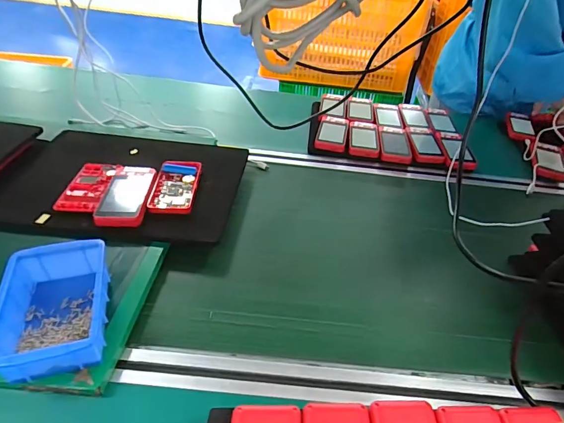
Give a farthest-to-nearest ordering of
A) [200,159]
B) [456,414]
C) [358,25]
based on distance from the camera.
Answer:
[358,25] > [200,159] > [456,414]

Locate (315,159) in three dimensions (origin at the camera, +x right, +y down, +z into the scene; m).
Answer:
(0.072, -0.109, 0.808)

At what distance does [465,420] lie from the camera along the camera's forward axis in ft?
1.151

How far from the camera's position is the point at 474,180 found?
2.808 feet

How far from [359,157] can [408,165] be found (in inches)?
4.21

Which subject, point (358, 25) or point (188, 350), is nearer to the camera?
point (188, 350)

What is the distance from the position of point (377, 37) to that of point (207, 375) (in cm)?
162.0

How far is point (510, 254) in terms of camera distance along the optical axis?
599mm

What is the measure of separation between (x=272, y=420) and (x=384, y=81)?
178.7cm

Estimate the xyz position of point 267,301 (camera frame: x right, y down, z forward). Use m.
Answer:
(-0.019, 0.123, 0.530)

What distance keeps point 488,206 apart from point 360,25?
1142 mm

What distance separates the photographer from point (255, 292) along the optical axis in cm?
53.5

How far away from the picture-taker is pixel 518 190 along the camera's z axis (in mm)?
774

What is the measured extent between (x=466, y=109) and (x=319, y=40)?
0.877 meters

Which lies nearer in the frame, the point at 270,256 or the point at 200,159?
the point at 270,256

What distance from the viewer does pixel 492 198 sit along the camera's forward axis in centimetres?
80.8

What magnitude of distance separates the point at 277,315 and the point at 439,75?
34.57 inches

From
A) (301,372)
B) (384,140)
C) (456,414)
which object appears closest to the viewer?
(456,414)

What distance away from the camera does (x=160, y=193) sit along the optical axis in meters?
0.615

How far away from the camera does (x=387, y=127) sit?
0.872 meters

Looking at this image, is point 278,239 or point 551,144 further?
point 551,144

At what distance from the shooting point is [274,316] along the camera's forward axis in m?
0.497

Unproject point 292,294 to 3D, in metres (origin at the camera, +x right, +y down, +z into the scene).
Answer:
(0.017, 0.120, 0.555)
